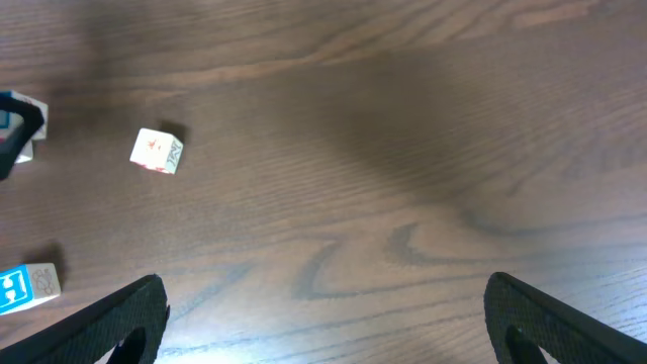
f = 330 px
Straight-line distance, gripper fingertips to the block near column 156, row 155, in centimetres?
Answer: 24.2 centimeters away.
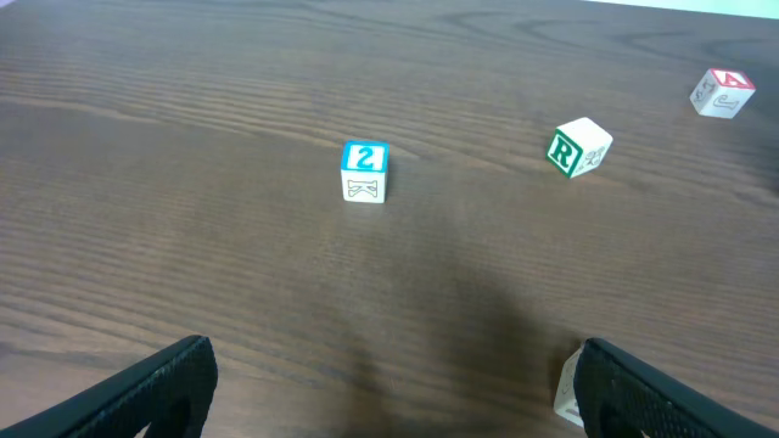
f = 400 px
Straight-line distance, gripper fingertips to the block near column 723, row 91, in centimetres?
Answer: 40.1 centimeters away.
